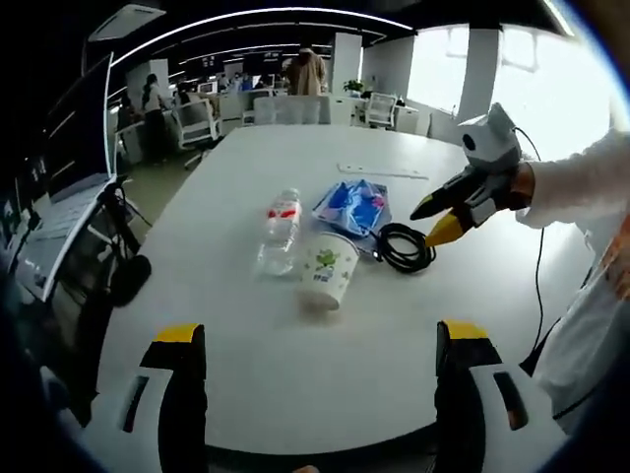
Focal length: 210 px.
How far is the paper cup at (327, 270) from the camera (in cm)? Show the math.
Actual size ≈ 5.7 cm
Opposite edges: (304, 261), (349, 279)
Size in pixels = √((349 - 304)² + (279 - 261)²) = 48 px
Depth = focal length · actual size / size in pixels = 210 · 5.7 / 48 = 24.9 cm
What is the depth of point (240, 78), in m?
2.427
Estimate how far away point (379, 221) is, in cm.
38.3
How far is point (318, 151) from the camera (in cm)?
66.8
